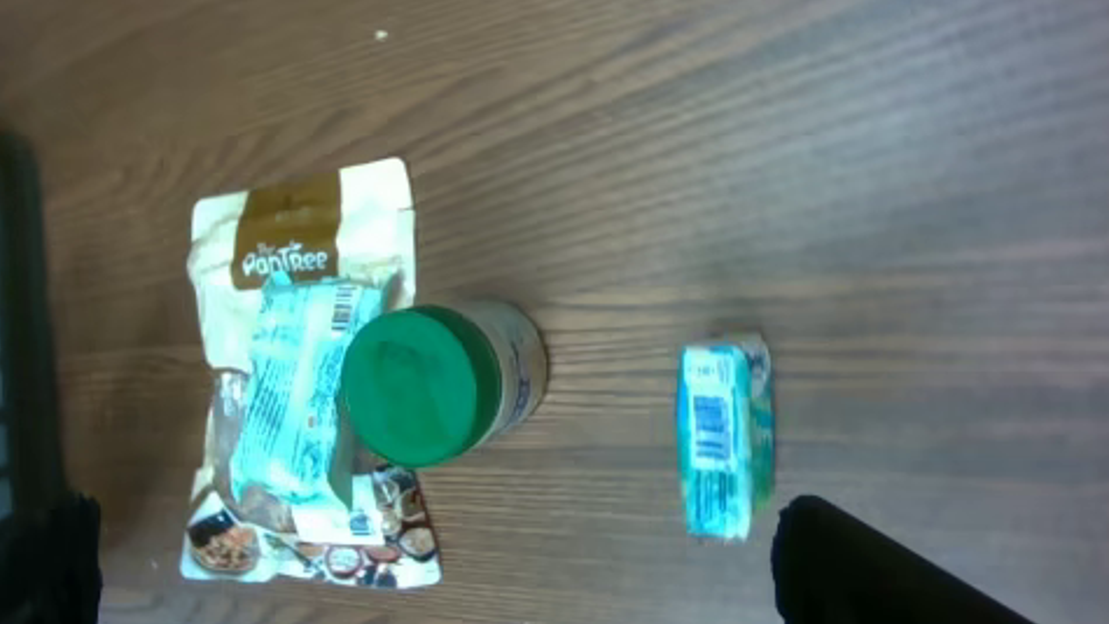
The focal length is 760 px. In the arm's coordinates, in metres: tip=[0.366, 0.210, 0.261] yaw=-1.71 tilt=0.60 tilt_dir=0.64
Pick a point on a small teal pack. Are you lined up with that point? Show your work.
Small teal pack: at (724, 400)
Spot straight below the gripper: (720, 324)
Error right in the image ≈ 0.008 m
Error up in the image ≈ -0.023 m
Image right, in the arm's axes = (cos(yaw), sin(yaw)) = (cos(-1.71), sin(-1.71)) = (-0.139, -0.990)
Image up, in the arm's axes = (-sin(yaw), cos(yaw)) = (0.990, -0.139)
Move = error right × image right + error up × image up = 0.008 × (-0.139, -0.990) + (-0.023) × (0.990, -0.139) = (-0.024, -0.005) m
New position = tip + move = (0.366, 0.210) + (-0.024, -0.005) = (0.342, 0.205) m
Distance to move = √((-0.024)² + (-0.005)²) = 0.025 m
Lined up (within 0.02 m)? 0.025 ≥ 0.02, so no
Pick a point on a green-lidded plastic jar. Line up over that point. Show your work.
Green-lidded plastic jar: at (444, 363)
Spot straight below the gripper: (720, 324)
Error right in the image ≈ -0.096 m
Error up in the image ≈ -0.012 m
Image right, in the arm's axes = (cos(yaw), sin(yaw)) = (cos(-1.71), sin(-1.71)) = (-0.139, -0.990)
Image up, in the arm's axes = (-sin(yaw), cos(yaw)) = (0.990, -0.139)
Move = error right × image right + error up × image up = -0.096 × (-0.139, -0.990) + (-0.012) × (0.990, -0.139) = (0.001, 0.097) m
New position = tip + move = (0.366, 0.210) + (0.001, 0.097) = (0.367, 0.307) m
Distance to move = √(0.001² + 0.097²) = 0.097 m
Already lined up (within 0.02 m)? 0.097 ≥ 0.02, so no
